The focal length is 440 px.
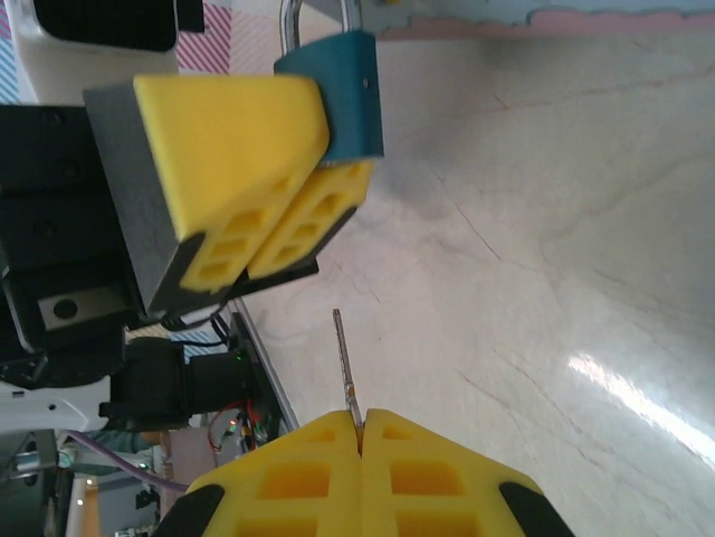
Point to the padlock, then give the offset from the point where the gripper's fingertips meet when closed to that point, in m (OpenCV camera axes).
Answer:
(336, 94), offset (-0.005, -0.069, -0.007)

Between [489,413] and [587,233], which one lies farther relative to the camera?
[489,413]

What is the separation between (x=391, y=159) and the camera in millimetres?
214

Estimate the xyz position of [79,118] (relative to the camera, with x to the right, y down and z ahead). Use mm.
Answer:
(-78, -44, 125)

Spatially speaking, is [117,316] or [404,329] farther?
[404,329]

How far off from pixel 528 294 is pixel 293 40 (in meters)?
0.101

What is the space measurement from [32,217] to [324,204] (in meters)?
0.079

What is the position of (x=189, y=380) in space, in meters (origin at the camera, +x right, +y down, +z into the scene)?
(-0.163, 0.111, 0.437)

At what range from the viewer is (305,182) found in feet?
0.324

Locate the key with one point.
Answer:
[344,356]

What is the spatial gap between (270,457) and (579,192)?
0.351 feet

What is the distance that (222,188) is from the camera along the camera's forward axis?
0.284ft

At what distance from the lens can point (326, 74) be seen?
0.282 ft

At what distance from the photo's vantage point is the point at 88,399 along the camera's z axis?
1.240 feet

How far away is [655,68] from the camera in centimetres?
10.4

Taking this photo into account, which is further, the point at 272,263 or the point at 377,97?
the point at 272,263

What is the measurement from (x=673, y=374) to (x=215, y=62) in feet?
2.238

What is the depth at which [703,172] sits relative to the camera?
9.6 centimetres

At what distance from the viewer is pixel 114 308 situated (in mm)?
132
